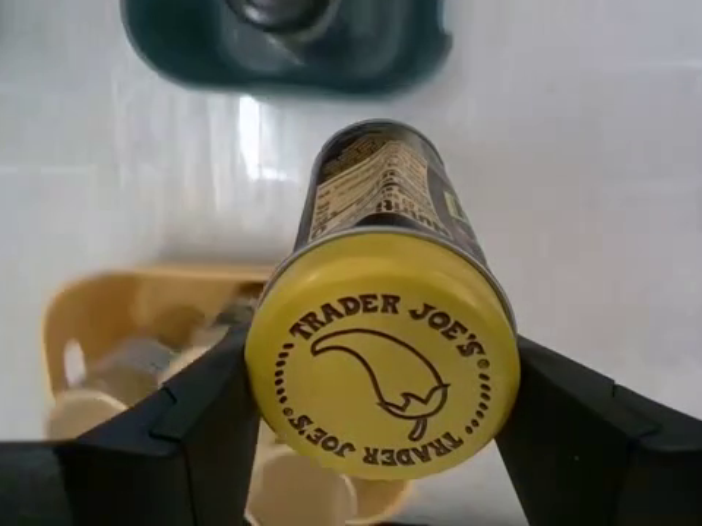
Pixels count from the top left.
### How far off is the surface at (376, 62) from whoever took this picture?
About 0.271 meters.

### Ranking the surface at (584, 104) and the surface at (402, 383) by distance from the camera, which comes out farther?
The surface at (584, 104).

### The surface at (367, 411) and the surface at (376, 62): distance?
About 0.236 meters.

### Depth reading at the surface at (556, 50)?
About 0.269 meters.

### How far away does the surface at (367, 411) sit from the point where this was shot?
About 0.081 meters.

